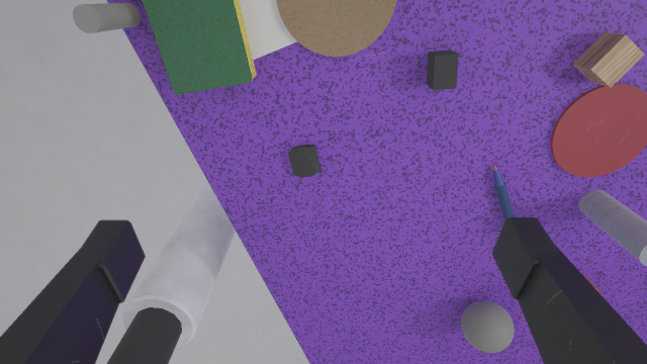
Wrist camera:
Query: In this picture, how far from the camera is the coaster located at (600,131)? No need to be exact.
Result: About 354 mm from the camera.
Query: What's the extra depth of the pen located at (503,195) beyond the block located at (441,70)? No need to be exact.
Result: That's about 68 mm.
Query: Compare the depth of pixel (497,275) and the plug located at (304,160); which is closer to the camera?
Result: The plug located at (304,160) is closer to the camera.
Query: As seen in the photo, which lies farther from the camera: the cylinder located at (105,16) or pixel (292,263)?
Result: Pixel (292,263), it's more distant.
Query: The pen located at (503,195) from the cylinder located at (105,16), distance? No need to be exact.
Result: Around 380 mm, point to point.
